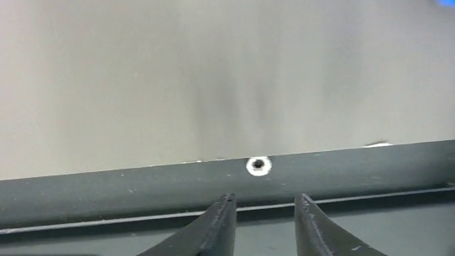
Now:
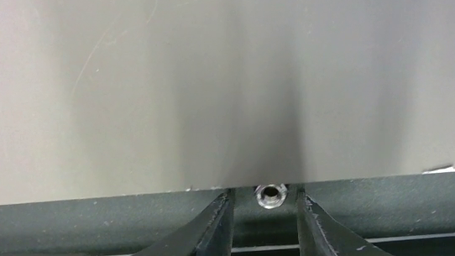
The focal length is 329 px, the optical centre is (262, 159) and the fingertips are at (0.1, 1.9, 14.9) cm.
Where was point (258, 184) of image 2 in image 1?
[249, 157]
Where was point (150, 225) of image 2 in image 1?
[166, 192]
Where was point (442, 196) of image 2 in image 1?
[381, 165]
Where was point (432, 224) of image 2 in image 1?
[376, 187]
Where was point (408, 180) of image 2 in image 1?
[356, 152]
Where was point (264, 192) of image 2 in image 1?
[254, 164]
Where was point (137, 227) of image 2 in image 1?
[155, 193]
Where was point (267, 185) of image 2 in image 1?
[256, 158]
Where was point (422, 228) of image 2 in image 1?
[369, 190]
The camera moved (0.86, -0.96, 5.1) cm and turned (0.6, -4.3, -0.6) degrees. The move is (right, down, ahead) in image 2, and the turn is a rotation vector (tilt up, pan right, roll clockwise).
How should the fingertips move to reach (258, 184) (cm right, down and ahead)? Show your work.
Same point in image 1: (249, 157)
Lens distortion: small
Corrected for the turn = (249, 157) rotated by (-0.6, 4.3, 0.6) degrees = (274, 160)
Parallax in y = 160 − 184 = -24 px
Pixels from centre = 160 − 159 = 1 px
Depth = (focal length × move down − pixels from centre × move ahead) / parallax = (329 × (-0.96) − 1 × 5.1) / (-24) = (-315.84 − 5.1) / (-24) = -320.94 / (-24) = 13.4 cm
Right of the camera = (x − centre x) × depth / focal length = (258 − 262) × 13.4 / 329 = -0.2 cm
Down from the camera = (y − centre y) × depth / focal length = (184 − 159) × 13.4 / 329 = 1.0 cm
From the fingertips = (right, down, depth) − fingertips = (-0.2, 1.0, 13.4) − (0.1, 1.9, 14.9) = (-0.3, -0.9, -1.5) cm
Would the fingertips close on that exact spot? maybe
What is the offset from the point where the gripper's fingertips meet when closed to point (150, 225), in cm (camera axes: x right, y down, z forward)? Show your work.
Same point in image 1: (166, 192)
Lens distortion: small
Corrected for the turn = (166, 192) rotated by (-0.6, 4.3, 0.6) degrees = (192, 194)
Parallax in x = 192 − 150 = 42 px
Pixels from centre = 192 − 262 = -70 px
Depth = (focal length × move right − pixels from centre × move ahead) / parallax = (329 × 0.86 − (-70) × 5.1) / 42 = (282.94 − (-357)) / 42 = 639.94 / 42 = 15.2 cm
Right of the camera = (x − centre x) × depth / focal length = (150 − 262) × 15.2 / 329 = -5.2 cm
Down from the camera = (y − centre y) × depth / focal length = (225 − 159) × 15.2 / 329 = 3.0 cm
From the fingertips = (right, down, depth) − fingertips = (-5.2, 3.0, 15.2) − (0.1, 1.9, 14.9) = (-5.3, 1.1, 0.3) cm
Would the fingertips close on that exact spot? no
